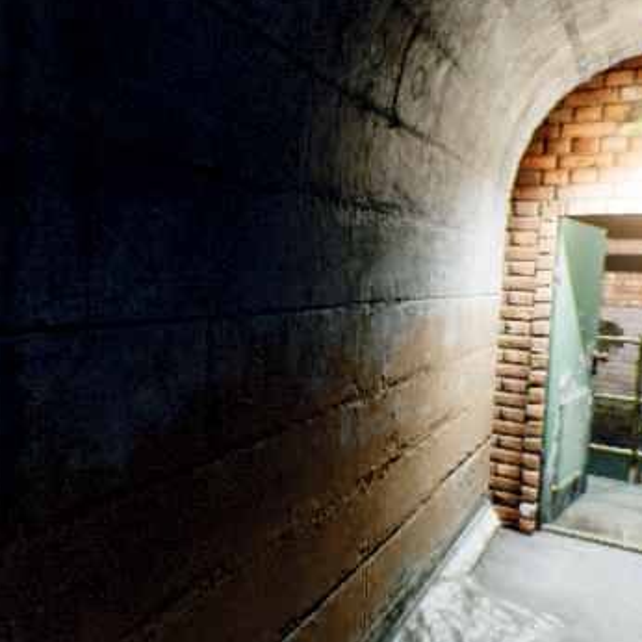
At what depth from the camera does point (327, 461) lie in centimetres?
194

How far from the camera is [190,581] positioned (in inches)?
53.9

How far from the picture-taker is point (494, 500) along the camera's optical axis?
4121 mm

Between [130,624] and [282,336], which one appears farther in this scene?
[282,336]

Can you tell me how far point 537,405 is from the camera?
3922 millimetres

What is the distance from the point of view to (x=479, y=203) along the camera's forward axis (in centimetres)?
333

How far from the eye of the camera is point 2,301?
2.99 feet

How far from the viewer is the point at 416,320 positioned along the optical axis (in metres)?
2.58

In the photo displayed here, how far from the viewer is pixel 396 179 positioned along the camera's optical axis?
2.25 m

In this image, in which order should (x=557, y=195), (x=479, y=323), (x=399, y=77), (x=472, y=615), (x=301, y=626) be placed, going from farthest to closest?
(x=557, y=195)
(x=479, y=323)
(x=472, y=615)
(x=399, y=77)
(x=301, y=626)

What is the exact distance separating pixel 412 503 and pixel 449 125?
1.72 metres

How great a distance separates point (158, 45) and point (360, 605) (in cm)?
204

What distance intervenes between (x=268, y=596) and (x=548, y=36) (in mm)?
2805

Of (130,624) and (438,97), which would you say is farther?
(438,97)

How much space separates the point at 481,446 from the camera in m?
3.86

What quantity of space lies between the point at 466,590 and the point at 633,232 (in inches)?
246

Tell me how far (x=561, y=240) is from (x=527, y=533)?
1957mm

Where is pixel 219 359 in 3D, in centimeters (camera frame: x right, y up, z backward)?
(-24, -9, -140)

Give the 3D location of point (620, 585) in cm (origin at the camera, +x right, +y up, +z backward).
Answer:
(170, -150, -340)

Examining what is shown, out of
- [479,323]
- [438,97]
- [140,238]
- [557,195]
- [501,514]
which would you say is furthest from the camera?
[501,514]

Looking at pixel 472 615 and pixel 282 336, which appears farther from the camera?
pixel 472 615

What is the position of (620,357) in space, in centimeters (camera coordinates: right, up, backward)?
(401, -48, -801)

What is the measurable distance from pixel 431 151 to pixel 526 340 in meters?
1.88
